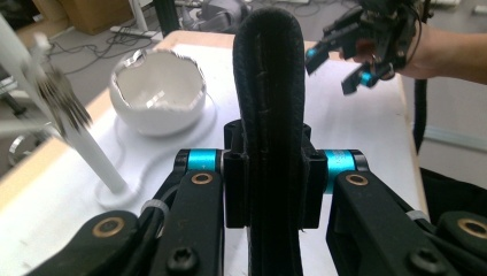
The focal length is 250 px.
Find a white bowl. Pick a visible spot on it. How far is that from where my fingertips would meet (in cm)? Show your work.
Where the fingertips would meet: at (264, 154), depth ≈ 11.4 cm
White bowl: at (157, 85), depth ≈ 40.9 cm
Ahead = object depth - fingertip depth = 40.9 - 11.4 = 29.5 cm
Right of the fingertips ≈ -15.0 cm
Down from the fingertips ≈ -9.4 cm
Straight-line distance = √(ahead² + right² + down²) = √(29.5² + (-15.0)² + (-9.4)²) = 34.4 cm
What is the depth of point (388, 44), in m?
0.29
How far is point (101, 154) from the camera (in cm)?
28.0
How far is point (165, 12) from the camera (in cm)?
120.2
